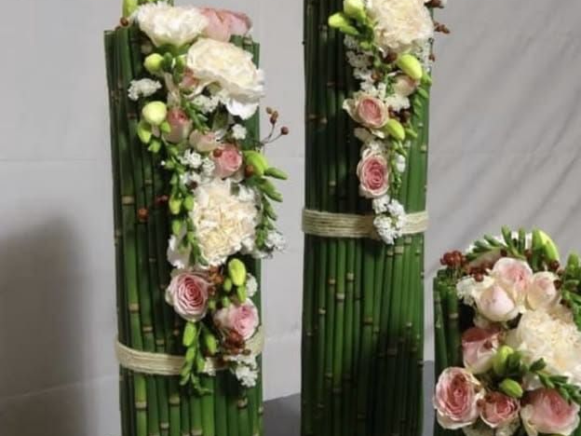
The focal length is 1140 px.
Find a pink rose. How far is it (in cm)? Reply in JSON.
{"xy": [456, 398], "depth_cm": 87.2}
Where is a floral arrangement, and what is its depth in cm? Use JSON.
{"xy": [518, 431], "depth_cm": 87.5}
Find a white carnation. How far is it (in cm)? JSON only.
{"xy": [553, 344], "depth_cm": 84.8}
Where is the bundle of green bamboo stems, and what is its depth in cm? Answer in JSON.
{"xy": [354, 268], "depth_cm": 106.3}
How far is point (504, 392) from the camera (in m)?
0.863
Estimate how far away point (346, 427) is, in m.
1.086
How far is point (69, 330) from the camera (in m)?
1.351
